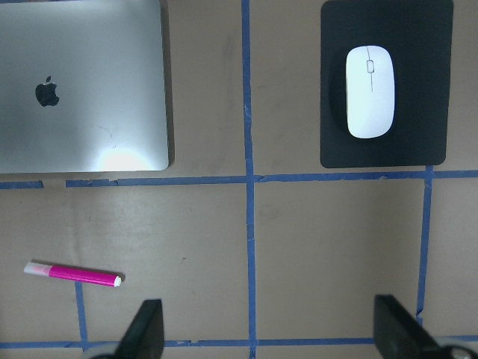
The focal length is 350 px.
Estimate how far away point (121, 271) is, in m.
0.488
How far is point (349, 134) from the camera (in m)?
0.453
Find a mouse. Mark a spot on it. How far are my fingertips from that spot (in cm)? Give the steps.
Where the fingertips would meet: pixel (266, 304), depth ≈ 16.0 cm
Mouse: pixel (369, 66), depth ≈ 42.0 cm
Ahead = object depth − fingertip depth = 42.0 − 16.0 = 26.0 cm
Right of the fingertips ≈ 14.4 cm
Down from the fingertips ≈ -19.4 cm
Straight-line distance = √(ahead² + right² + down²) = √(26.0² + 14.4² + (-19.4)²) = 35.5 cm
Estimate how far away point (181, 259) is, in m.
0.484
